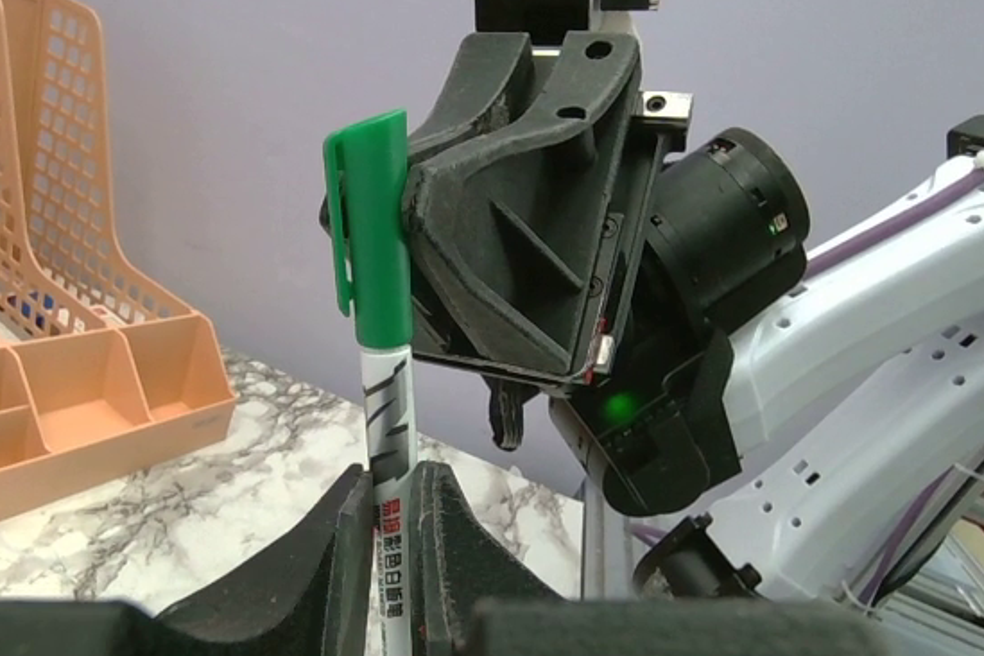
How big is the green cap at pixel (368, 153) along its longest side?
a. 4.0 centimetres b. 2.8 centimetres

a. 4.0 centimetres

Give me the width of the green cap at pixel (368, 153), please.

1.3 centimetres.

